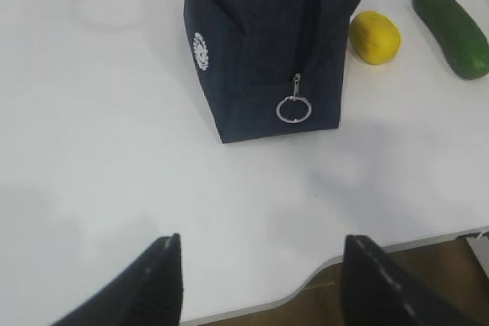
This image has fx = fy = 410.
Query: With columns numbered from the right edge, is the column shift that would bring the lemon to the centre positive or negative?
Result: Positive.
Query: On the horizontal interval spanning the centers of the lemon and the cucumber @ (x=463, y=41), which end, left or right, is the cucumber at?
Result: Right.
